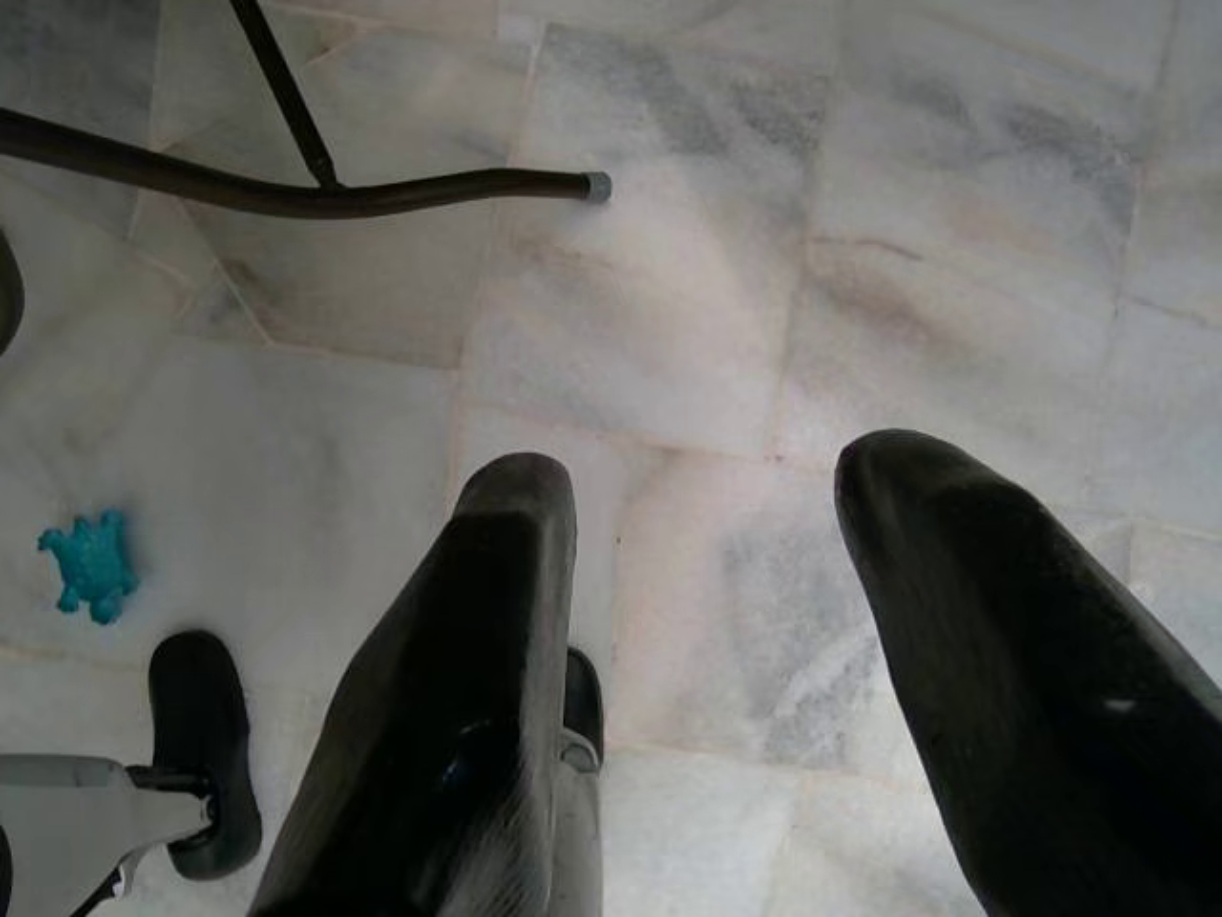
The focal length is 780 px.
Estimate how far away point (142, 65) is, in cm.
70.0
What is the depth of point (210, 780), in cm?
61.5
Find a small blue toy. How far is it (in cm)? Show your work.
Pixel: (96, 568)
Endpoints: (77, 518), (105, 623)
Apparent size = sqrt((105 - 77)^2 + (623 - 518)^2) = 109 px
Actual size ≈ 9.0 cm
Depth = focal length * actual size / apparent size = 780 * 9.0 / 109 = 64.4 cm
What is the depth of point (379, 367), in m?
0.669
